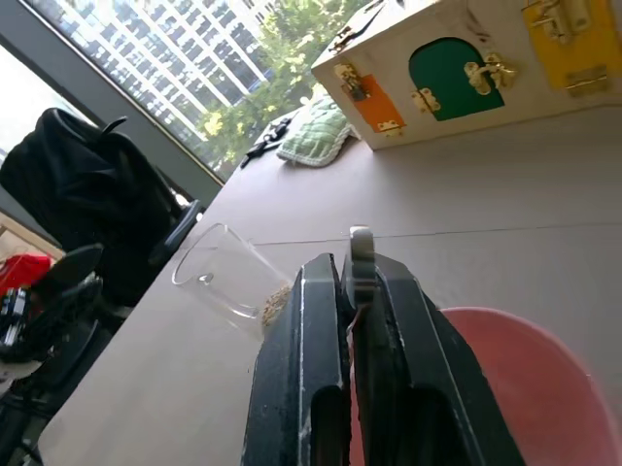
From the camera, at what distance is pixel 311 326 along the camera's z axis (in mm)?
67

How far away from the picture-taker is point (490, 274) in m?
0.27

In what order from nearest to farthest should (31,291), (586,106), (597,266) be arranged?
1. (597,266)
2. (586,106)
3. (31,291)

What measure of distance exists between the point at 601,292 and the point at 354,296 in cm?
21.0

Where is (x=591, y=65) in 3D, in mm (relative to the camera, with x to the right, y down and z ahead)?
(189, -114, 256)

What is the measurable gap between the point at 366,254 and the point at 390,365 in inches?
0.80

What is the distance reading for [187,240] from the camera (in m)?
0.84

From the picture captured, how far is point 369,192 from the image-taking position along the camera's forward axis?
1.412 feet

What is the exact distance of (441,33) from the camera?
29.1 cm

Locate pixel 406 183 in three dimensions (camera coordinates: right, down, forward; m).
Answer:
(0.100, -0.053, 0.391)

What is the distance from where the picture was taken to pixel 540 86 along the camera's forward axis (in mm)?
285

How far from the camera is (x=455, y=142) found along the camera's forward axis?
0.37 metres

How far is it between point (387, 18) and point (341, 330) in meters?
0.33

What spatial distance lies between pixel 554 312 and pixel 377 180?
0.24m

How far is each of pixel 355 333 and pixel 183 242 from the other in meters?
0.83

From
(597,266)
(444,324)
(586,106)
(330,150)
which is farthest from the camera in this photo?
(330,150)

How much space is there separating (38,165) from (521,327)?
100.0 cm

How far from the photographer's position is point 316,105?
59.0cm

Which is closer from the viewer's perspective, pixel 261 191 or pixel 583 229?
pixel 583 229

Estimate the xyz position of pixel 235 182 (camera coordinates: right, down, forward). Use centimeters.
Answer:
(-15.9, -11.7, 84.9)

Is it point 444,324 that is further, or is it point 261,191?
point 261,191

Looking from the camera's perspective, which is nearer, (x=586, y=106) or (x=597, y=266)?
(x=597, y=266)

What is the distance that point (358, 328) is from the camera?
2.89 inches
